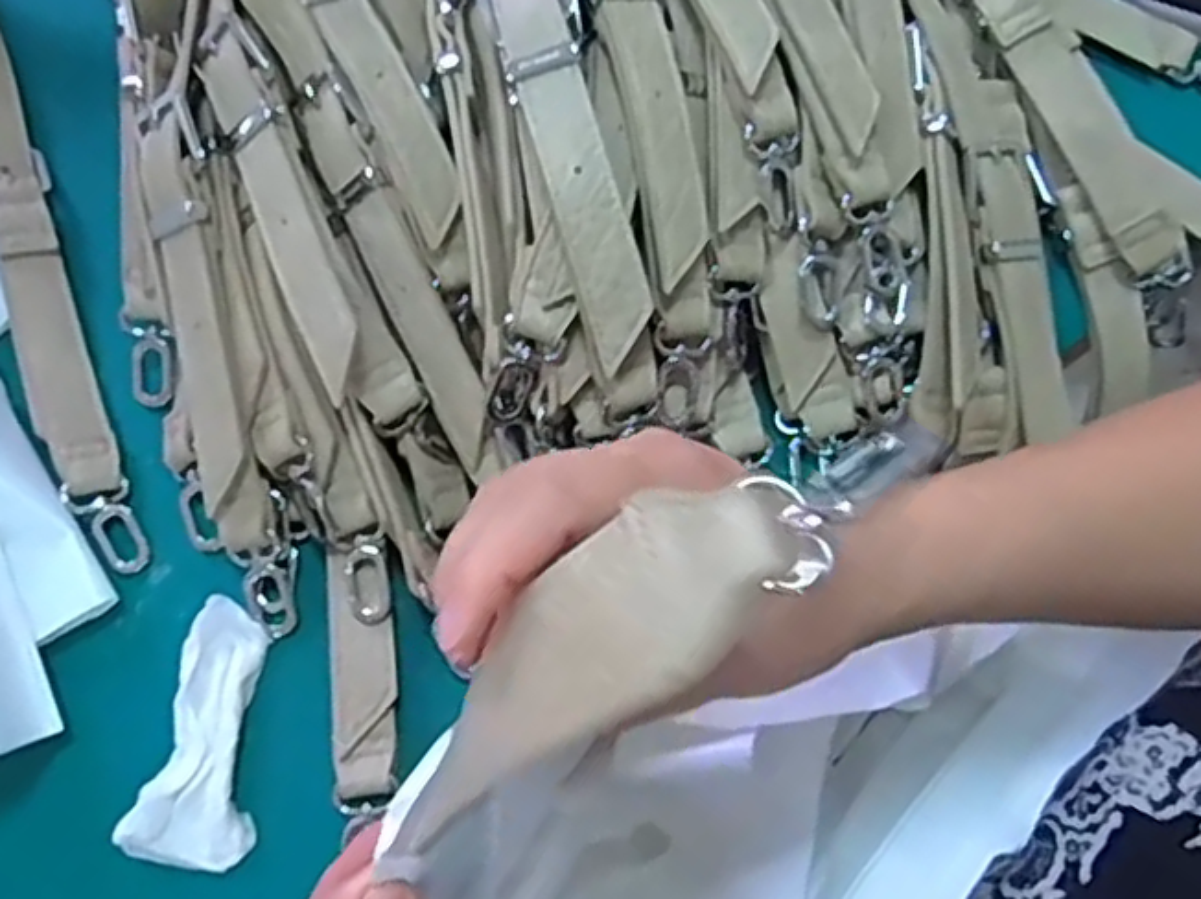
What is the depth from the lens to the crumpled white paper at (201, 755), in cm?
39.3
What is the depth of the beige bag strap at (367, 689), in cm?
39.6
